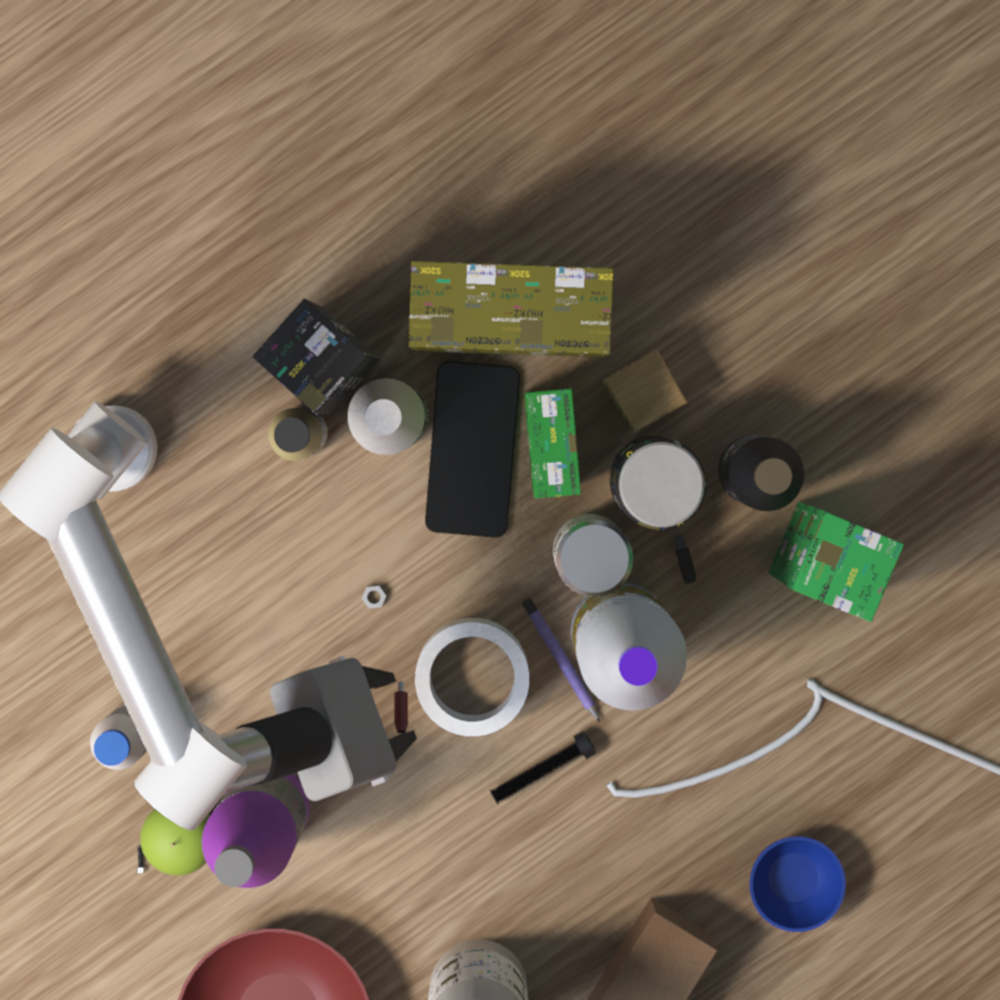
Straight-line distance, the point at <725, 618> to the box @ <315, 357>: 0.5 m.
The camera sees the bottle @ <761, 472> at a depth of 2.2 m.
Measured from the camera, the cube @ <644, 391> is 2.3 m away.
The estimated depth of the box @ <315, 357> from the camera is 2.1 m.
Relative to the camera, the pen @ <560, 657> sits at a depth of 2.3 m.
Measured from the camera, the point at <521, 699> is 2.3 m away.
